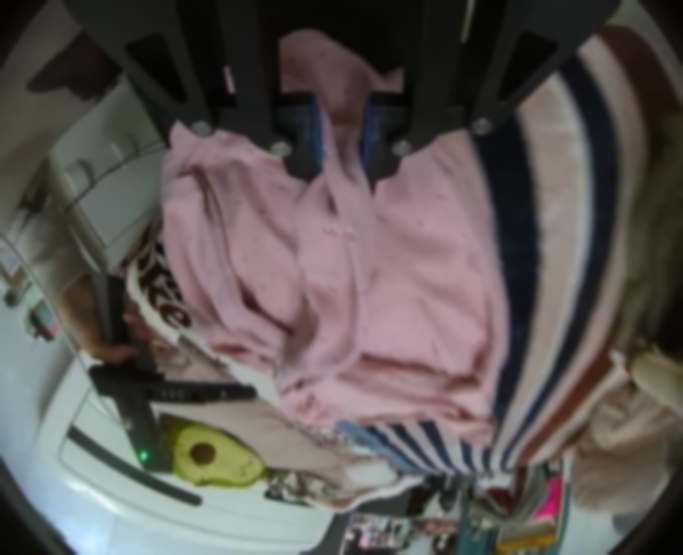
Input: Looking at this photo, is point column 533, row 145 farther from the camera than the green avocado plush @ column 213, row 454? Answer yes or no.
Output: No.
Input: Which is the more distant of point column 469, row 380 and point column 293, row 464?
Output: Point column 293, row 464.
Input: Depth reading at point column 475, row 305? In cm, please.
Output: 17.7 cm.
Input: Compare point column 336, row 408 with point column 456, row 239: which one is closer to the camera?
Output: Point column 456, row 239.
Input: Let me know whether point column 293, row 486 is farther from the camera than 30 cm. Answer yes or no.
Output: Yes.
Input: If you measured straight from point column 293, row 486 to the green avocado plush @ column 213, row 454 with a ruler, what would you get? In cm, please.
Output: 30.1 cm.
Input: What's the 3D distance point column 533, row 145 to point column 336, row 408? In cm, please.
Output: 40.2 cm.
